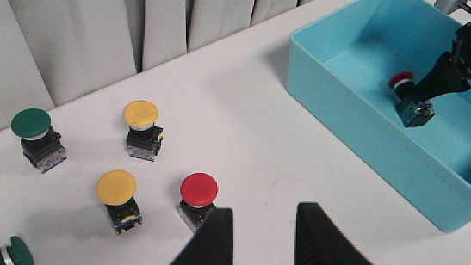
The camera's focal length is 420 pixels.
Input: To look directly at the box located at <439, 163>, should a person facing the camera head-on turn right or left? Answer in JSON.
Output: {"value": "left"}
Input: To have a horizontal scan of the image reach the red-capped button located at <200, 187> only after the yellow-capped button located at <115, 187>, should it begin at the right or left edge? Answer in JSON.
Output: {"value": "left"}
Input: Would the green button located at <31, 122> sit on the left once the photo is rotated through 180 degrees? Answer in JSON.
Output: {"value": "no"}
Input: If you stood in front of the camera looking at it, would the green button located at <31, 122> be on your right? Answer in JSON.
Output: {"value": "yes"}
